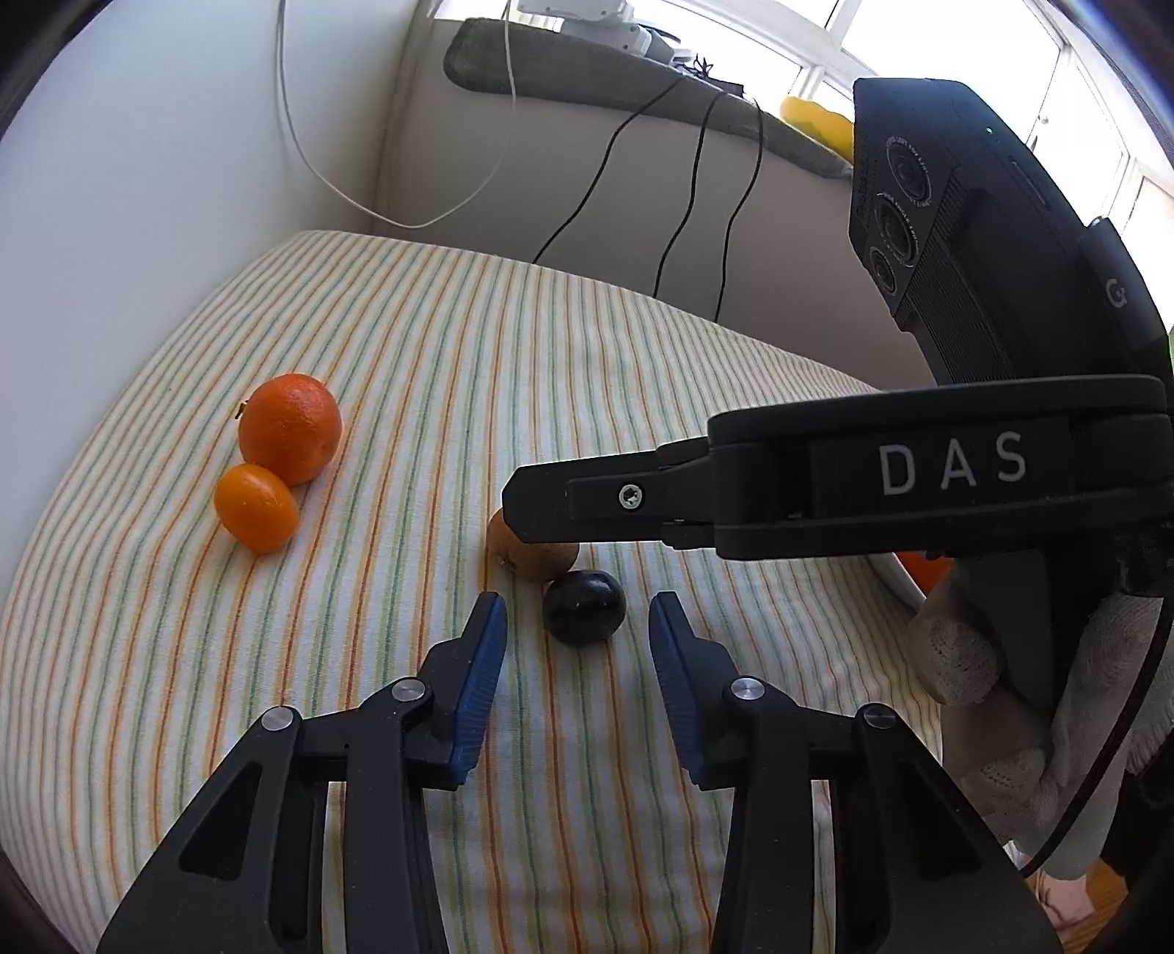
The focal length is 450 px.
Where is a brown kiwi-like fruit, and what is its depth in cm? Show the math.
Location: (531, 559)
Edges: (487, 531), (568, 570)
Span in pixels = sqrt((568 - 487)^2 + (570 - 531)^2) = 90 px
Real span ≈ 2.7 cm
Distance = focal length * real span / span in pixels = 450 * 2.7 / 90 = 13.5 cm
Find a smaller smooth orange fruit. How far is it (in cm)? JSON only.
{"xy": [257, 507], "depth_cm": 10.0}
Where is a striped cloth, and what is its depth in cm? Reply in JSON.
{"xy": [412, 352], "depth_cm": 18.8}
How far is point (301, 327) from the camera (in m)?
0.18
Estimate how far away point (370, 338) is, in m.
0.18
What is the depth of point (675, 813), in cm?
10.0
